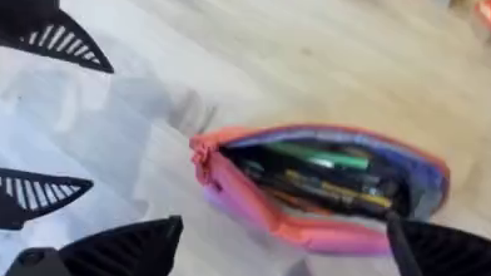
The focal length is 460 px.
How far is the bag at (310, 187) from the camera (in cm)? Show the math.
Real span ≈ 21.4 cm
Edges: (198, 180), (447, 196)
Span in the image = sqrt((447 - 198)^2 + (196 - 180)^2) = 250 px
Distance from the camera = focal length * real span / span in the image = 460 * 21.4 / 250 = 39.4 cm
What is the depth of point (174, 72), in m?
0.508
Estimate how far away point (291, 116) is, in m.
0.469
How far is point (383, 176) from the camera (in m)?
0.401
